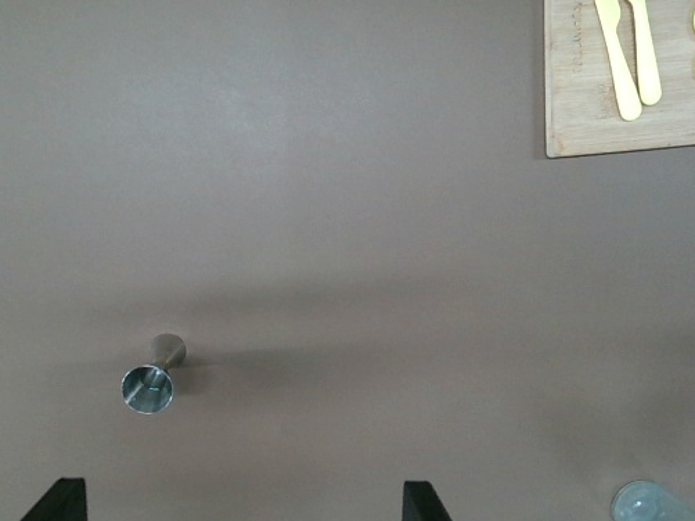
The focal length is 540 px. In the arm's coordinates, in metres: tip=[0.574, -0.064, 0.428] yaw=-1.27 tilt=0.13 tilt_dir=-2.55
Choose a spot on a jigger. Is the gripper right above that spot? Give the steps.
Jigger: at (148, 390)
Where the gripper would land: (257, 258)
Offset right in the image ≈ -0.106 m
Offset up in the image ≈ -0.108 m
Image right, in the arm's axes = (cos(yaw), sin(yaw)) = (cos(-1.27), sin(-1.27)) = (0.296, -0.955)
Image up, in the arm's axes = (-sin(yaw), cos(yaw)) = (0.955, 0.296)
Move = offset right × image right + offset up × image up = -0.106 × (0.296, -0.955) + (-0.108) × (0.955, 0.296) = (-0.135, 0.069) m
Goal = tip + move = (0.574, -0.064) + (-0.135, 0.069) = (0.439, 0.005) m
Length of the move = √((-0.135)² + 0.069²) = 0.152 m
Lined up (within 0.02 m)? 0.152 ≥ 0.02, so no
